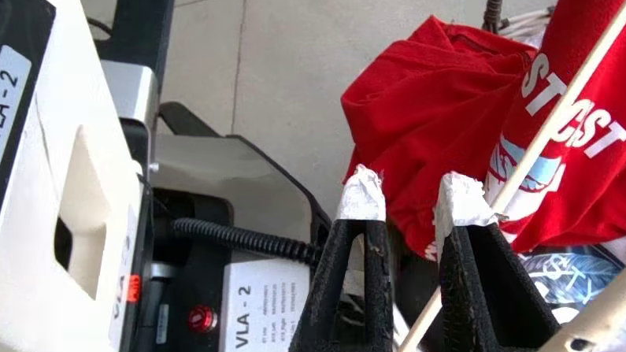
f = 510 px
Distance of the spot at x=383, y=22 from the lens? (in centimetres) About 93.8cm
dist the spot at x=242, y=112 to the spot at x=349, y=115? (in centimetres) About 58.0cm
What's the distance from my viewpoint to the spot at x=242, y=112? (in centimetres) About 98.3cm
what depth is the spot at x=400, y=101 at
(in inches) About 15.8in
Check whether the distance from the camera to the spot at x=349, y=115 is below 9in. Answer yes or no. No
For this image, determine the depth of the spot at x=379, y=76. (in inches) About 17.4in
